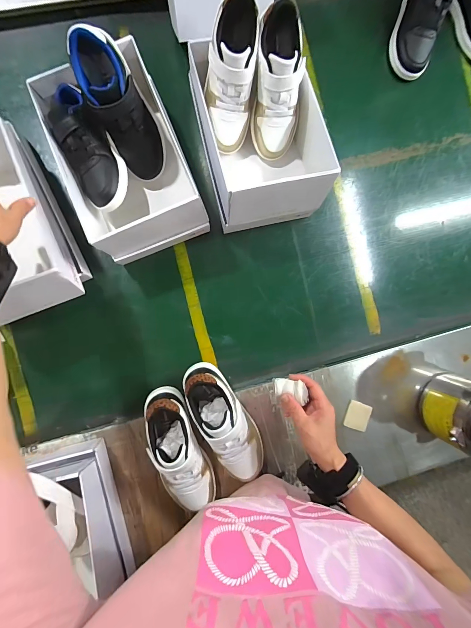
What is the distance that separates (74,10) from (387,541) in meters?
0.98

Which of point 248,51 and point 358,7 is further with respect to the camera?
point 358,7

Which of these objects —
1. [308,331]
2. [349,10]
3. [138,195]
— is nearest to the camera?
[138,195]

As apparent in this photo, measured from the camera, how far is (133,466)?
556 mm

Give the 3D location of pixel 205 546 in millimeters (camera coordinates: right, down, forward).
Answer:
(-27, 210, 270)

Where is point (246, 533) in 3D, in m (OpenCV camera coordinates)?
(0.011, 0.214, 0.292)

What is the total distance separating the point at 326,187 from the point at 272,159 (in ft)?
0.45

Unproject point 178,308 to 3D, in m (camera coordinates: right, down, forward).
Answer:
(-0.114, -0.011, 0.594)

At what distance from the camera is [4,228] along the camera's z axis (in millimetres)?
348

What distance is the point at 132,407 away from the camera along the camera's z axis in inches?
23.00

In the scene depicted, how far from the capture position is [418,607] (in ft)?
0.78

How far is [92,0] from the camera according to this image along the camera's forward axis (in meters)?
0.58

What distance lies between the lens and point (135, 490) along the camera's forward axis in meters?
0.56

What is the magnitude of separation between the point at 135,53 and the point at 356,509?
30.78 inches

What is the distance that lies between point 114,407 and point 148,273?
268mm

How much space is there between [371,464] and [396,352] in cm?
23.1

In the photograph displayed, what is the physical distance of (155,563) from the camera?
0.790 ft

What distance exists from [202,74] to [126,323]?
46.2 centimetres

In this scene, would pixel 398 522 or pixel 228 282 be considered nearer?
pixel 398 522

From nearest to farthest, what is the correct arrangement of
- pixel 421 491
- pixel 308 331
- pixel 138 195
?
1. pixel 138 195
2. pixel 308 331
3. pixel 421 491

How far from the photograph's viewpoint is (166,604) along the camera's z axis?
211 mm

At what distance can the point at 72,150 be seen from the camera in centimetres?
46.9

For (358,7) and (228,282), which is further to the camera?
(358,7)
